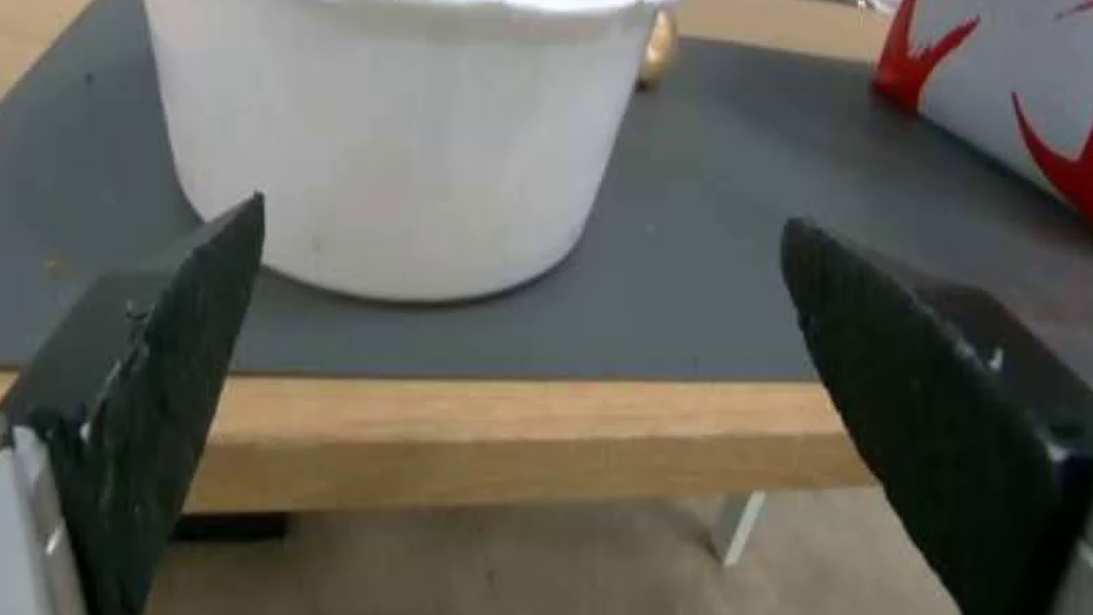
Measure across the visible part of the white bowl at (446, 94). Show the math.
Real span ≈ 17.6 cm
Edges: (151, 32), (617, 130)
Apparent span = sqrt((617 - 151)^2 + (130 - 32)^2) = 476 px
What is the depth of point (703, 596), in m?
1.173
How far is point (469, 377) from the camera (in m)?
0.246
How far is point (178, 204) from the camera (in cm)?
28.4
